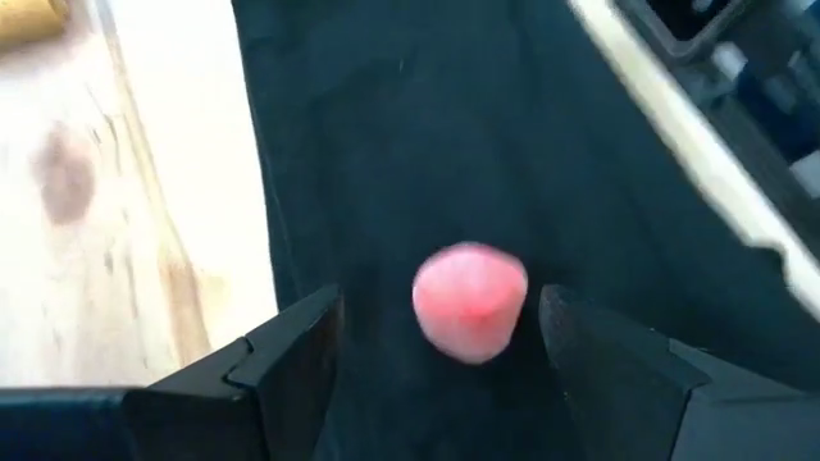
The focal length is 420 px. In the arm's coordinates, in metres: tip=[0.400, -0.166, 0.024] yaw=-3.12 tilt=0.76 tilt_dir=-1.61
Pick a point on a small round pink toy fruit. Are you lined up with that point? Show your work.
Small round pink toy fruit: at (468, 301)
Spot straight below the gripper: (445, 315)
Offset right in the picture: about 0.006 m
Offset up in the picture: about 0.004 m
Picture right, in the arm's axes = (cos(yaw), sin(yaw)) = (cos(-3.12), sin(-3.12)) = (-1.000, -0.022)
Picture up, in the arm's axes = (-sin(yaw), cos(yaw)) = (0.022, -1.000)
Move = offset right * picture right + offset up * picture up = 0.006 * (-1.000, -0.022) + 0.004 * (0.022, -1.000) = (-0.006, -0.004) m
Target = tip + move = (0.400, -0.166) + (-0.006, -0.004) = (0.394, -0.170) m
Distance to move = sqrt((-0.006)^2 + (-0.004)^2) = 0.007 m
Lined up (within 0.02 m)? 0.007 < 0.02, so yes
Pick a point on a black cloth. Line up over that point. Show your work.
Black cloth: at (383, 128)
Spot straight below the gripper: (445, 315)
Offset right in the picture: about -0.020 m
Offset up in the picture: about 0.080 m
Picture right, in the arm's axes = (cos(yaw), sin(yaw)) = (cos(-3.12), sin(-3.12)) = (-1.000, -0.022)
Picture up, in the arm's axes = (-sin(yaw), cos(yaw)) = (0.022, -1.000)
Move = offset right * picture right + offset up * picture up = -0.020 * (-1.000, -0.022) + 0.080 * (0.022, -1.000) = (0.022, -0.080) m
Target = tip + move = (0.400, -0.166) + (0.022, -0.080) = (0.422, -0.246) m
Distance to move = sqrt(0.022^2 + (-0.080)^2) = 0.083 m
Lined up before the move (within 0.02 m)? 0.083 >= 0.02, so no
